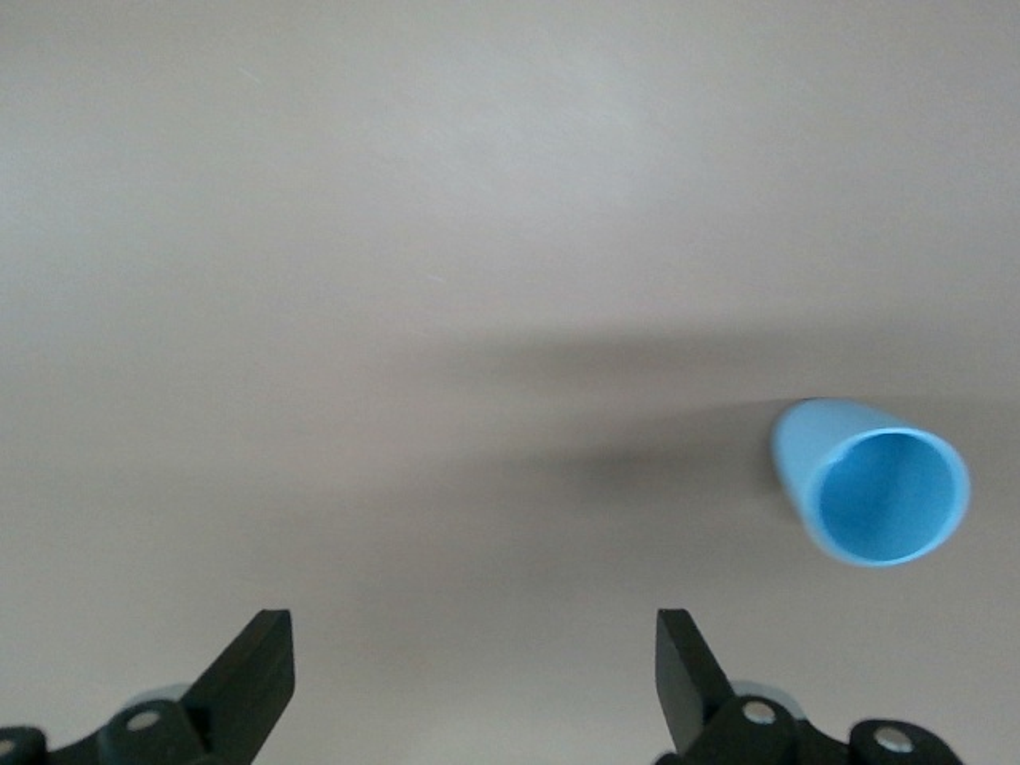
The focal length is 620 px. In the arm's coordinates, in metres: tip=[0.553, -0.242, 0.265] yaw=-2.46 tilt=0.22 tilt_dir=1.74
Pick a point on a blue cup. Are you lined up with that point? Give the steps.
Blue cup: at (877, 486)
Going straight down, the gripper lands at: (544, 366)
Gap right in the image ≈ 0.215 m
Gap up in the image ≈ -0.067 m
Image right, in the arm's axes = (cos(yaw), sin(yaw)) = (cos(-2.46), sin(-2.46)) = (-0.777, -0.630)
Image up, in the arm's axes = (-sin(yaw), cos(yaw)) = (0.630, -0.777)
Move = gap right × image right + gap up × image up = 0.215 × (-0.777, -0.630) + (-0.067) × (0.630, -0.777) = (-0.209, -0.083) m
New position = tip + move = (0.553, -0.242) + (-0.209, -0.083) = (0.344, -0.325) m
Length of the move = √((-0.209)² + (-0.083)²) = 0.225 m
Lined up (within 0.02 m)? 0.225 ≥ 0.02, so no
